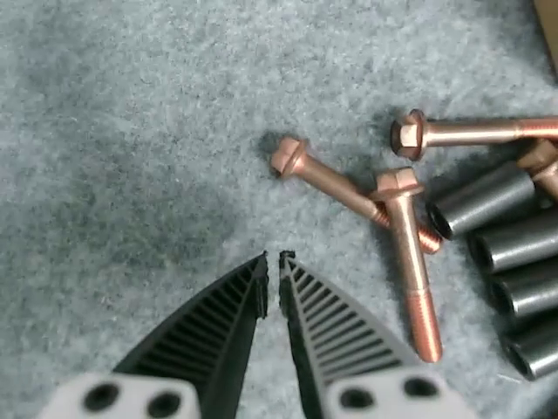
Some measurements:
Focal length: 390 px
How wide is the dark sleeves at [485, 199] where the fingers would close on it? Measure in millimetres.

15 millimetres

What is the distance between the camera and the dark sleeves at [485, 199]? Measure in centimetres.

14.0 centimetres

